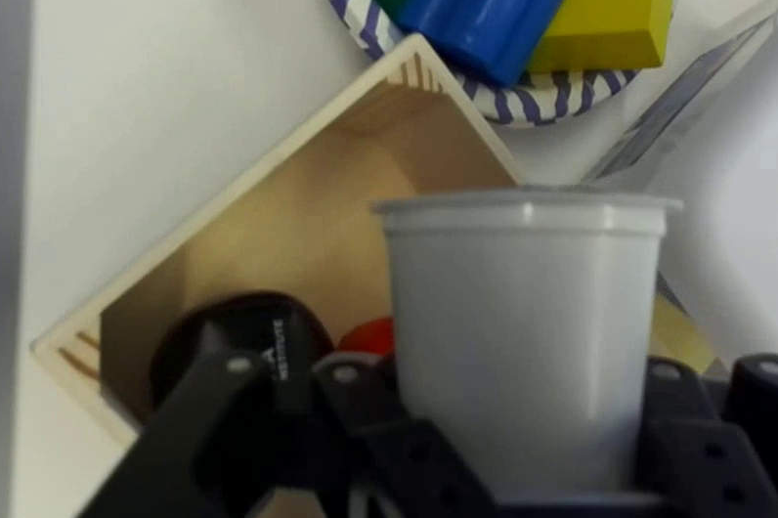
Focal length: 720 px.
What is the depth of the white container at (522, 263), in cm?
12.0
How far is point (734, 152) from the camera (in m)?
0.169
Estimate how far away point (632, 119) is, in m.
0.304
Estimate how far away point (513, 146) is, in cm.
28.5
